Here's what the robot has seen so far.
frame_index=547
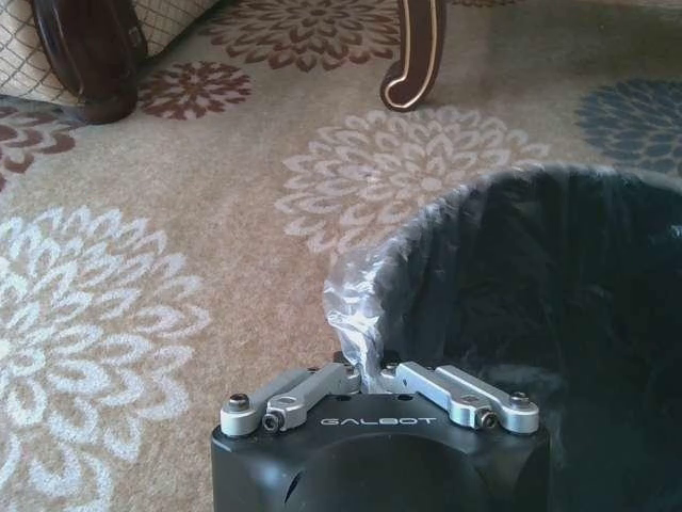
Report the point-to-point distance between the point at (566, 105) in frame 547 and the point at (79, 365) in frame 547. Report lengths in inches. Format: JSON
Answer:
{"answer_in": 34.3}
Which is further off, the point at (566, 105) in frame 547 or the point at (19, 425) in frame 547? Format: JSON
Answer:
{"answer": "point at (566, 105) in frame 547"}
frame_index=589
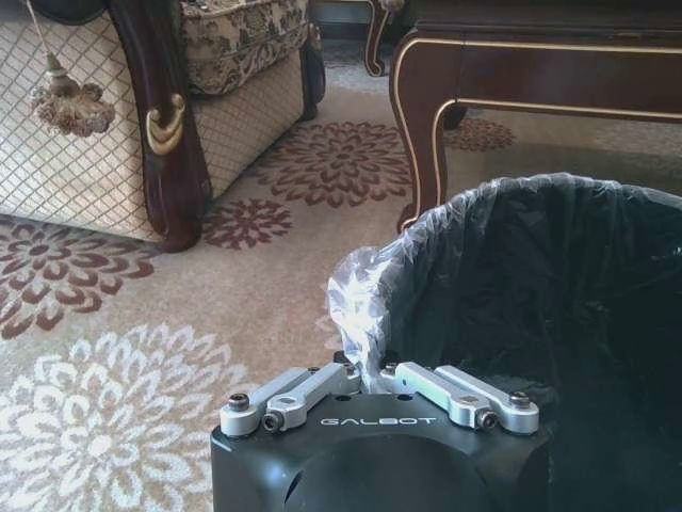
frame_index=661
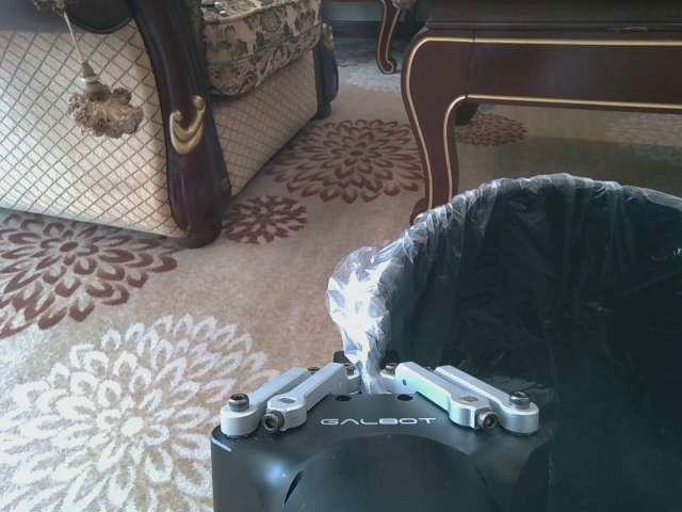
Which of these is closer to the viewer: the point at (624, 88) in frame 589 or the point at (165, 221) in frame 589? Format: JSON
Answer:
{"answer": "point at (624, 88) in frame 589"}
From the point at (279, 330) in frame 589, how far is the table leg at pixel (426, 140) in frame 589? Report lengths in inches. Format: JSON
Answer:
{"answer_in": 17.7}
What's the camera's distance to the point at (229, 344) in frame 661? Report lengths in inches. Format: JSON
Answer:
{"answer_in": 29.2}
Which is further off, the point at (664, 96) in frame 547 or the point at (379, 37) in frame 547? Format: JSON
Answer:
{"answer": "point at (379, 37) in frame 547"}
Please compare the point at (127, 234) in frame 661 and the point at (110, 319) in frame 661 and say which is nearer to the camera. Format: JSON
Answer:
{"answer": "point at (110, 319) in frame 661"}
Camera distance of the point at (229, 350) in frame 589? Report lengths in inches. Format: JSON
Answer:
{"answer_in": 28.1}
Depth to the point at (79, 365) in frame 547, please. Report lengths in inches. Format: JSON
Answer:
{"answer_in": 17.7}
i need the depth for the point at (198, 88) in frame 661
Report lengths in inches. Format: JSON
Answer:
{"answer_in": 32.8}
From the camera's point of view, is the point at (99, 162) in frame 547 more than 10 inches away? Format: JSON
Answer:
{"answer": true}
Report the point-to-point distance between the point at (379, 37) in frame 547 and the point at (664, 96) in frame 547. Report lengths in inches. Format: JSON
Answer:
{"answer_in": 23.1}
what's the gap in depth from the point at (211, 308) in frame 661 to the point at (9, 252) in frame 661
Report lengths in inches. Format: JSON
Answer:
{"answer_in": 6.9}
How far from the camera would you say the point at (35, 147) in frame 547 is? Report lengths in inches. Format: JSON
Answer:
{"answer_in": 27.4}
